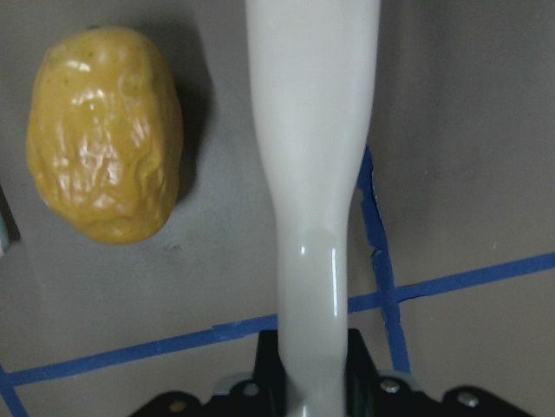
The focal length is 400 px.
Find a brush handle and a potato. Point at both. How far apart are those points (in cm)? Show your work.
Brush handle: pixel (312, 174), depth ≈ 12.5 cm
Potato: pixel (105, 134), depth ≈ 15.4 cm
Difference in the image plane ≈ 8.0 cm
Depth difference = 15.4 - 12.5 = 2.9 cm
Distance = √(difference in the image plane² + depth difference²) = √(8.0² + 2.9²) = 8.5 cm
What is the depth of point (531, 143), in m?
0.20
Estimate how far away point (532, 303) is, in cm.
22.9
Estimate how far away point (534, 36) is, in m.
0.19
